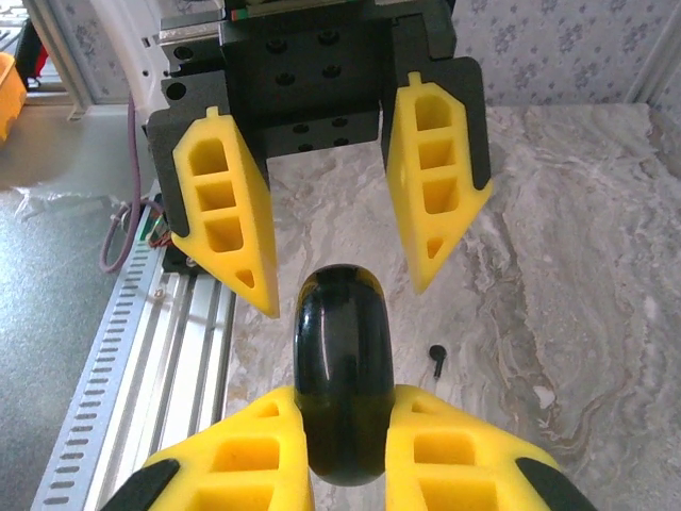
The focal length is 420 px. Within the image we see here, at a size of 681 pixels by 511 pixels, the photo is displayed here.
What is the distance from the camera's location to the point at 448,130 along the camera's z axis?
0.125m

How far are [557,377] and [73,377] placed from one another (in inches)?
18.03

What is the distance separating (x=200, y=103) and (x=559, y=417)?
389 mm

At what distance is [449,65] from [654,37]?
85.0 cm

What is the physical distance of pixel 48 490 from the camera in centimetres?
32.5

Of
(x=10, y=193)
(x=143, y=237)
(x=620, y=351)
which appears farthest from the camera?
(x=10, y=193)

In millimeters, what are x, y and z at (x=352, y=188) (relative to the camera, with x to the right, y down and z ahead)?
(15, -93, 578)

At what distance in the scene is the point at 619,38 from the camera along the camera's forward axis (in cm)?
71.8

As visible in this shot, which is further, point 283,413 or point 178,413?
point 178,413

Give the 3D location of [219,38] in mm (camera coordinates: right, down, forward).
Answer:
(-38, -68, 129)

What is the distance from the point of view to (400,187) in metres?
0.135

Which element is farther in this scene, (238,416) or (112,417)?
(112,417)

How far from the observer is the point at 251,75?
5.47 inches

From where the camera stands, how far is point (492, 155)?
2.082 feet

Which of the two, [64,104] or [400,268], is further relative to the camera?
[64,104]

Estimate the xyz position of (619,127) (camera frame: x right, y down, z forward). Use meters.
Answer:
(0.471, -0.218, 0.697)

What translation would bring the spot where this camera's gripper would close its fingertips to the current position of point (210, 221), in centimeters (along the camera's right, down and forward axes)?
(-4.0, -4.6, 3.1)

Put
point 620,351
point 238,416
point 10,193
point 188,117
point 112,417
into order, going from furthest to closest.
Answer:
point 10,193 → point 620,351 → point 112,417 → point 188,117 → point 238,416

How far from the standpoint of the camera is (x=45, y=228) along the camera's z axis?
518 mm

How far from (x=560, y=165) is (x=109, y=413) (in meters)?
0.653

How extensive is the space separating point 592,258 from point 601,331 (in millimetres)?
107

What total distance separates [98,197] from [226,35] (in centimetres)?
51.9

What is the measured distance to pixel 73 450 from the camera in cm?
34.4

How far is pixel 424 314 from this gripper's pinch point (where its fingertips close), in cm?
35.7

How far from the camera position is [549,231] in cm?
52.5

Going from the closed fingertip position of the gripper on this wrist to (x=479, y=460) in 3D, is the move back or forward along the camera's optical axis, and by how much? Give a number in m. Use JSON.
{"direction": "back", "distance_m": 0.029}

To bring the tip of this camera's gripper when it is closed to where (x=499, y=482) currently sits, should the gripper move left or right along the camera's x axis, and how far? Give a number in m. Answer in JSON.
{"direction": "right", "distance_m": 0.021}
